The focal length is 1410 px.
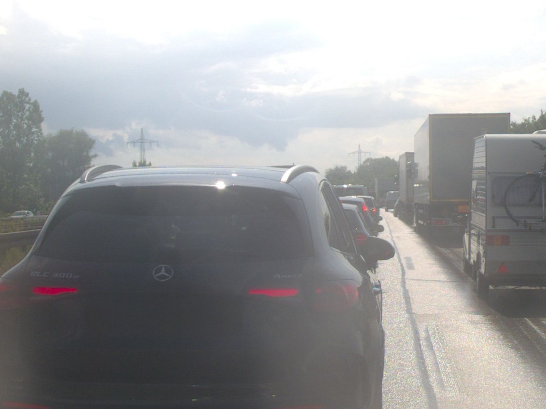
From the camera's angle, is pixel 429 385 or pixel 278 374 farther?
pixel 429 385

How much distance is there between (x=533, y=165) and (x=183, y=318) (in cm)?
1386

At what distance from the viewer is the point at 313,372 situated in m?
5.78

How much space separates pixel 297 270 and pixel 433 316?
11.7m

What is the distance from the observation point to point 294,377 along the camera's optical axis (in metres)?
5.82

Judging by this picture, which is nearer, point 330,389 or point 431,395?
point 330,389

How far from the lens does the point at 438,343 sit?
47.8ft

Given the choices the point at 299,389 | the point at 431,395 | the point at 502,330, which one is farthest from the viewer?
the point at 502,330

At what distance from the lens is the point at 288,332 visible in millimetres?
5858

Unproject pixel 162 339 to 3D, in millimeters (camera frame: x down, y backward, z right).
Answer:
(569, -5969, -468)

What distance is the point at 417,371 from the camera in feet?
39.3

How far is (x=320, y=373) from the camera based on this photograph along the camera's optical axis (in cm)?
582

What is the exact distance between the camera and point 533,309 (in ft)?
62.2

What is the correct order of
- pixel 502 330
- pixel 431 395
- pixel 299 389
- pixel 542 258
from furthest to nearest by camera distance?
pixel 542 258, pixel 502 330, pixel 431 395, pixel 299 389

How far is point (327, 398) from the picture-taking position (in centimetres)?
589

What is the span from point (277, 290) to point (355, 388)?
51 cm

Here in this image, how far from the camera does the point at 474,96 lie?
4386 centimetres

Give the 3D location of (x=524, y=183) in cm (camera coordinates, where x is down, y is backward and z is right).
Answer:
(-29, -1931, 345)

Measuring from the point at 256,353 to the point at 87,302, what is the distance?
2.48 ft

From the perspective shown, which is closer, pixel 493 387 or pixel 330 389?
pixel 330 389

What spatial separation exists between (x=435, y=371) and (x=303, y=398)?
6.66 metres

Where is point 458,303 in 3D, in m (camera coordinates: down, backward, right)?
(1.35, -19.27, 2.54)

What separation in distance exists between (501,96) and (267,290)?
3882 centimetres
